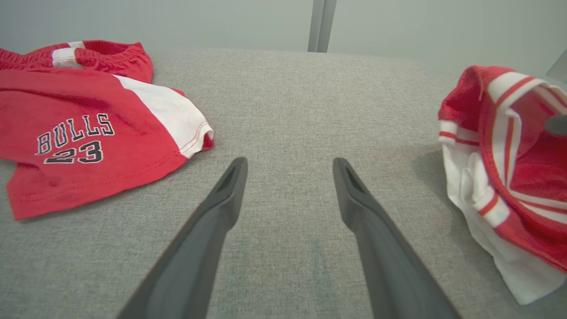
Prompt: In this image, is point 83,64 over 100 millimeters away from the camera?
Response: Yep

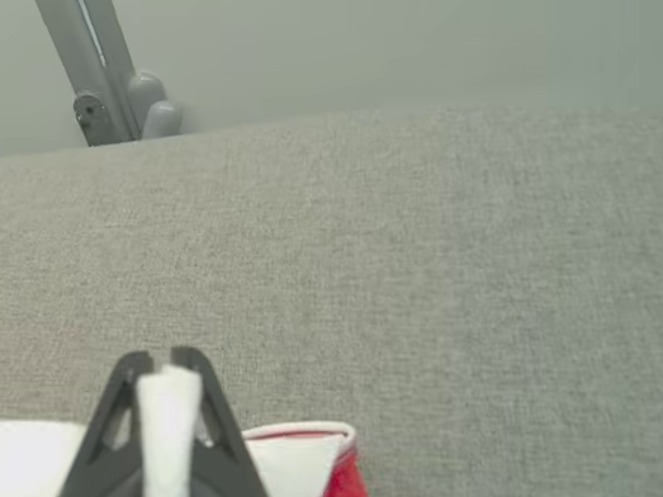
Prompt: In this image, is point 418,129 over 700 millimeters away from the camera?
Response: Nope

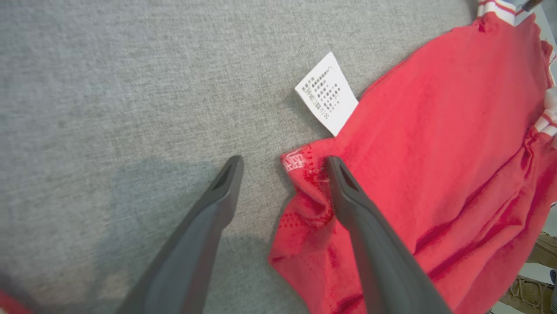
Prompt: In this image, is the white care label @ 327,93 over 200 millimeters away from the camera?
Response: Nope

